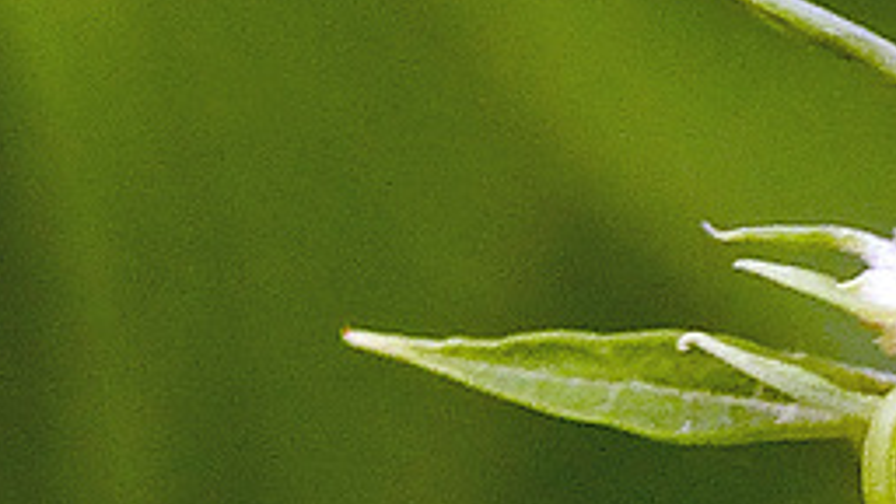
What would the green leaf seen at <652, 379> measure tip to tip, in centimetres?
1.3 cm
